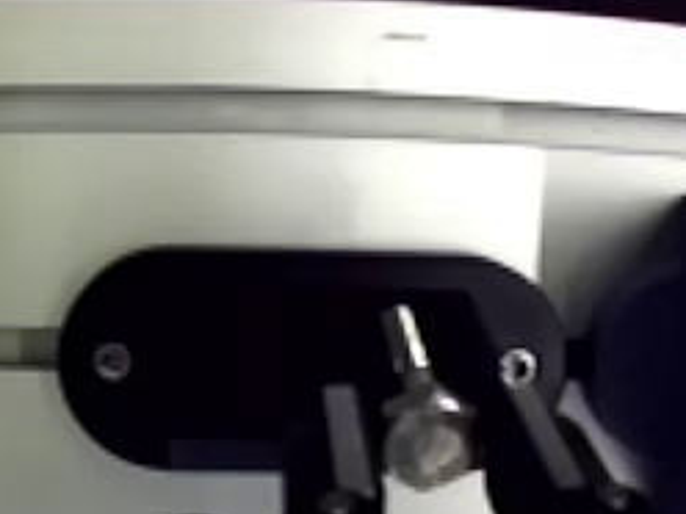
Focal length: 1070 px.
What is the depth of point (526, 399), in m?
0.17
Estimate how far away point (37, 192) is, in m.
0.21
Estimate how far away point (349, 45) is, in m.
0.21
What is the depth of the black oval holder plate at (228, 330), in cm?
21.6
